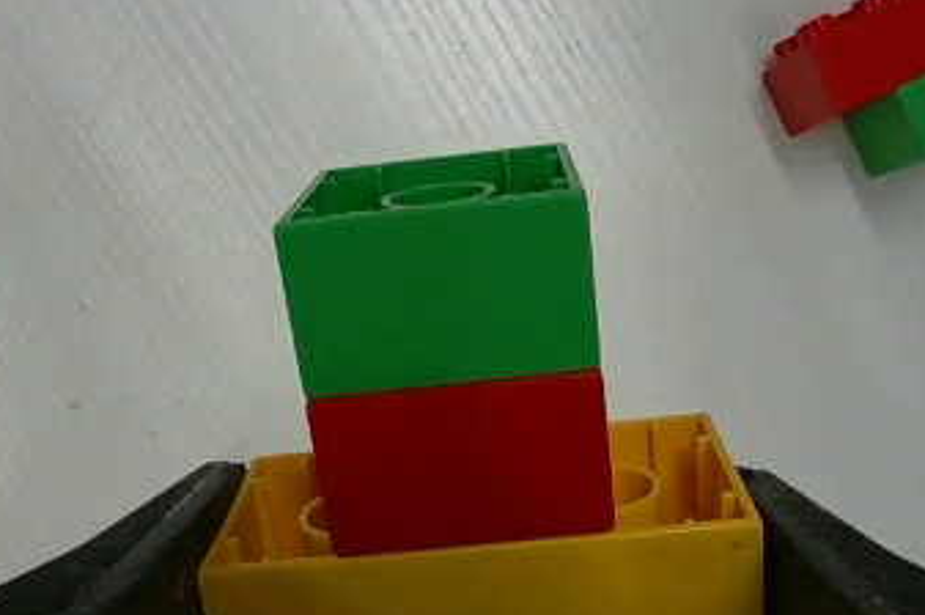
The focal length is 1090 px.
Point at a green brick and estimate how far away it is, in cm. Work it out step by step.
Position in the image: (432, 273)
Endpoints: (286, 288), (589, 254)
Span in the image = √((589 − 286)² + (288 − 254)²) = 305 px
True span ≈ 3.1 cm
Distance from the camera = focal length × true span ÷ span in the image = 1090 × 3.1 ÷ 305 = 11.1 cm
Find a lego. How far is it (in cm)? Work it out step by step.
Position in the image: (660, 597)
Endpoints: (202, 594), (760, 544)
Span in the image = √((760 − 202)² + (594 − 544)²) = 560 px
True span ≈ 6.3 cm
Distance from the camera = focal length × true span ÷ span in the image = 1090 × 6.3 ÷ 560 = 12.3 cm
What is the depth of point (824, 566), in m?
0.10
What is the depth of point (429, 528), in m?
0.12
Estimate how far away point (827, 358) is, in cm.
28.6
